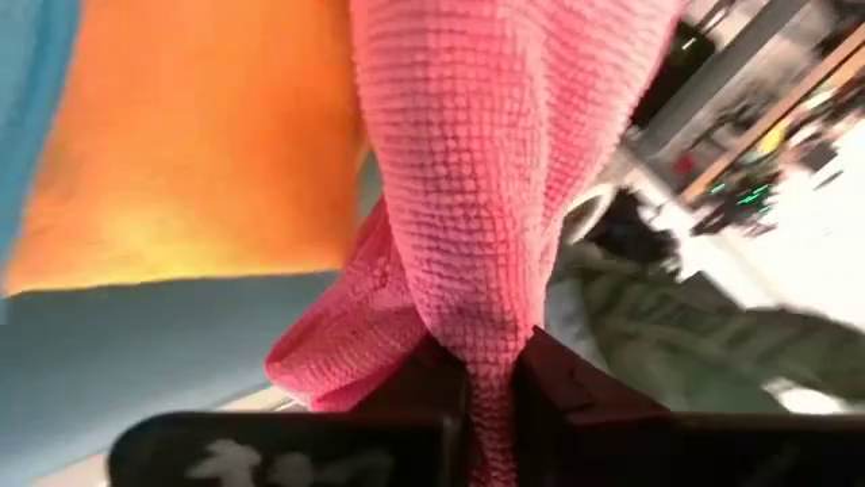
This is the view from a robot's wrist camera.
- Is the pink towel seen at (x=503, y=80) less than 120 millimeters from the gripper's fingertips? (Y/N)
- Y
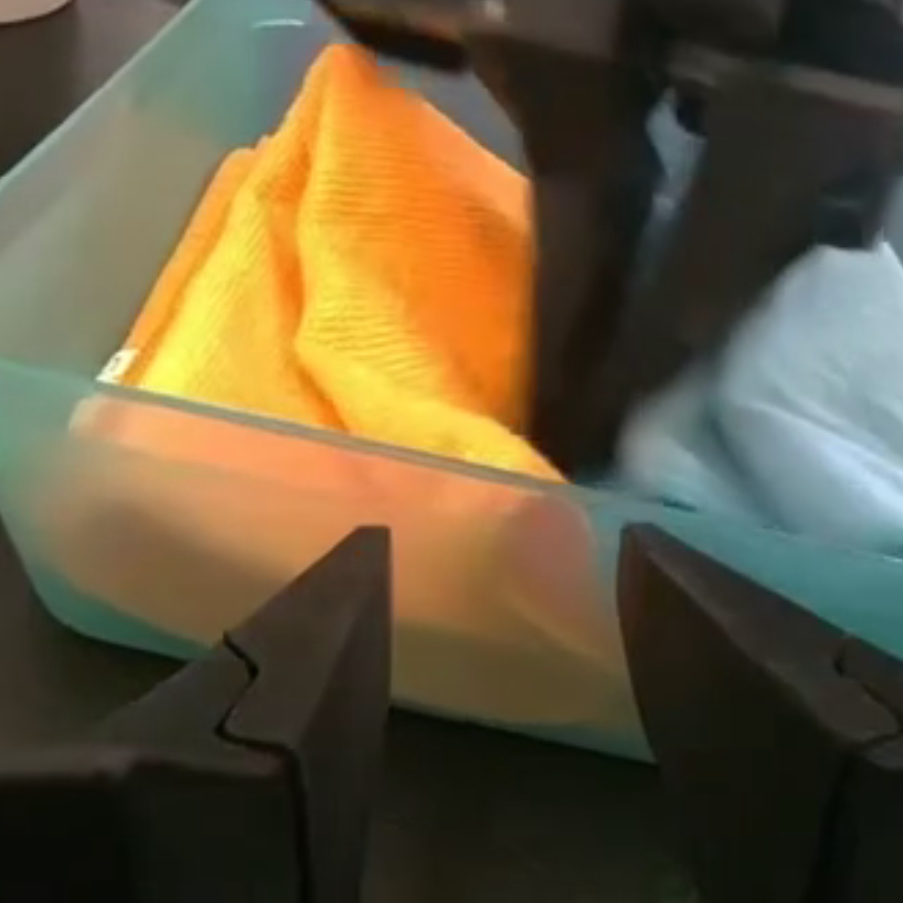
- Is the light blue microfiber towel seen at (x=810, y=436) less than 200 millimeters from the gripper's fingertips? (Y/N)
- Y
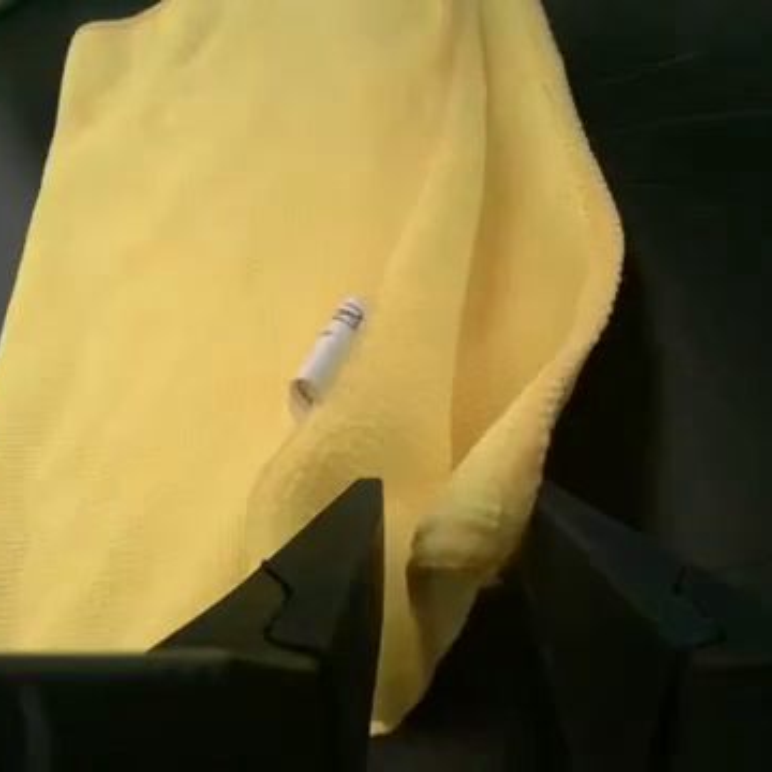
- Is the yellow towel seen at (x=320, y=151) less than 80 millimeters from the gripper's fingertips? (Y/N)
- N
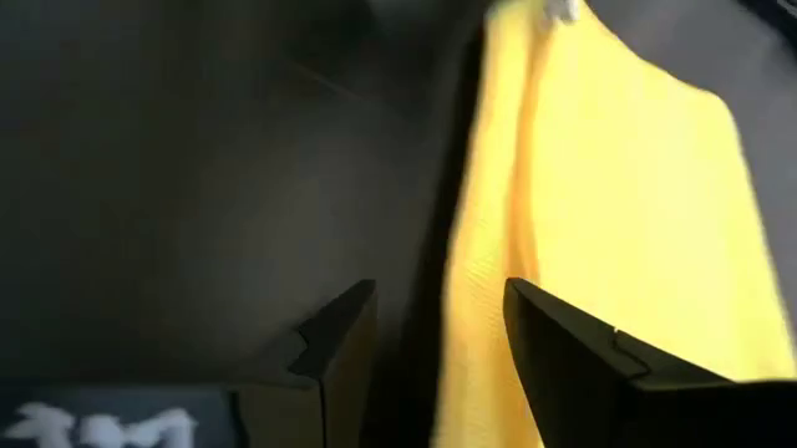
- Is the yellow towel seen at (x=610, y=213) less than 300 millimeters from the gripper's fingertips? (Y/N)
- Y
